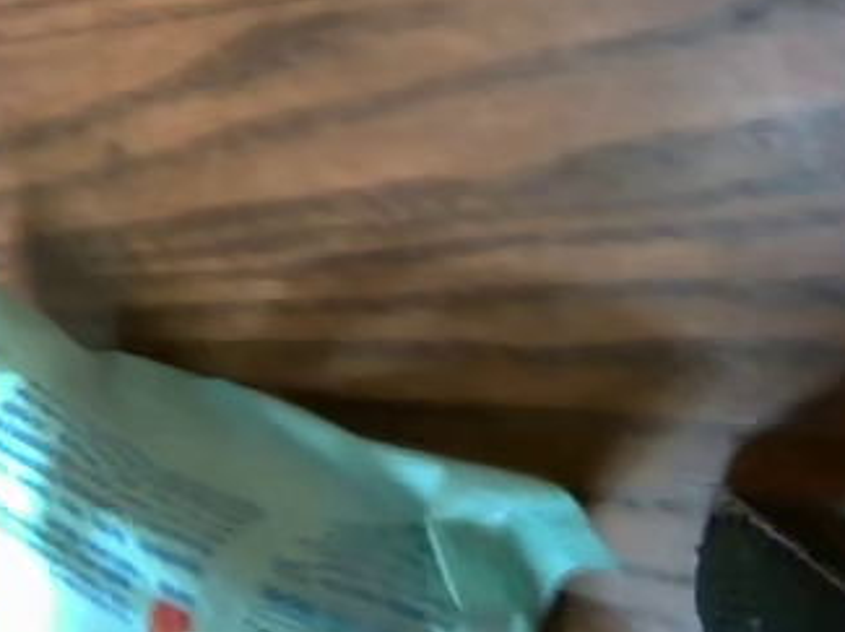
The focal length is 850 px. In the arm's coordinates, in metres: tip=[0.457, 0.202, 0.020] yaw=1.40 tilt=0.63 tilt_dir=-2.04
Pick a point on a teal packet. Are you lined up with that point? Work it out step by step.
Teal packet: pixel (232, 552)
Spot straight below the gripper: (451, 429)
Gap right in the picture: about -0.020 m
Gap up in the picture: about -0.014 m
Picture right, in the arm's axes = (cos(yaw), sin(yaw)) = (cos(1.40), sin(1.40)) = (0.170, 0.985)
Picture up, in the arm's axes = (-sin(yaw), cos(yaw)) = (-0.985, 0.170)
Move = gap right * picture right + gap up * picture up = -0.020 * (0.170, 0.985) + (-0.014) * (-0.985, 0.170) = (0.010, -0.022) m
Goal = tip + move = (0.457, 0.202) + (0.010, -0.022) = (0.467, 0.180) m
Distance to move = sqrt(0.010^2 + (-0.022)^2) = 0.024 m
Lined up (within 0.02 m)? 0.024 >= 0.02, so no
